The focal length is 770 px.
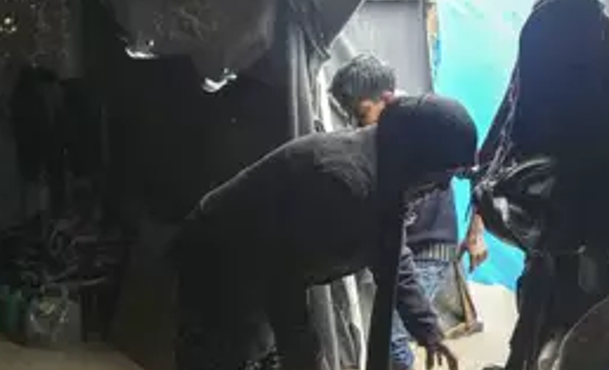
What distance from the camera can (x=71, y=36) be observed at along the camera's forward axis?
158 inches

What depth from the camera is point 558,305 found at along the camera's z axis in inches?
65.2

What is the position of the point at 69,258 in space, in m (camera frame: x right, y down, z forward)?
(-1.17, 0.36, 3.73)

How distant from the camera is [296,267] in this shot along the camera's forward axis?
6.83 ft

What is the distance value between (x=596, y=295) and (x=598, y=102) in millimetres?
386

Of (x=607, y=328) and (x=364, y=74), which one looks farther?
(x=364, y=74)

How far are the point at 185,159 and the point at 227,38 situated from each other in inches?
35.7

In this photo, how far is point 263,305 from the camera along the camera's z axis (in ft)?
6.94

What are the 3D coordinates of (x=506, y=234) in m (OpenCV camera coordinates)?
(0.45, 0.12, 1.80)

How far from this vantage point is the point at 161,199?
3.90 metres

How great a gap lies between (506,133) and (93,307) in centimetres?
254

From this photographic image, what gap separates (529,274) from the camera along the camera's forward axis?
5.49ft

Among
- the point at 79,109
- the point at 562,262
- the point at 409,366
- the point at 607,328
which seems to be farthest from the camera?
the point at 79,109

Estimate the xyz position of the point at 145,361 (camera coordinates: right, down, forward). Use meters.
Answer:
(-0.71, 0.79, 3.30)

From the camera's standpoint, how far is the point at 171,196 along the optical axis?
385cm

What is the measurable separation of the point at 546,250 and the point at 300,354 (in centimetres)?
81

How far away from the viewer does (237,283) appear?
81.9 inches

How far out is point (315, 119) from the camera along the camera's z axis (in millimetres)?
3003

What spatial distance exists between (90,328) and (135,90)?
4.09 feet

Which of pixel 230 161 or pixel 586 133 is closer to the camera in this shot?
pixel 586 133

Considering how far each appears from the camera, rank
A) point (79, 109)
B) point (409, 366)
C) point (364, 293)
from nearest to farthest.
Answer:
point (409, 366), point (364, 293), point (79, 109)

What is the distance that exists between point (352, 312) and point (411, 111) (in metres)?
1.40

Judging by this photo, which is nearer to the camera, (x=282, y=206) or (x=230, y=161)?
(x=282, y=206)
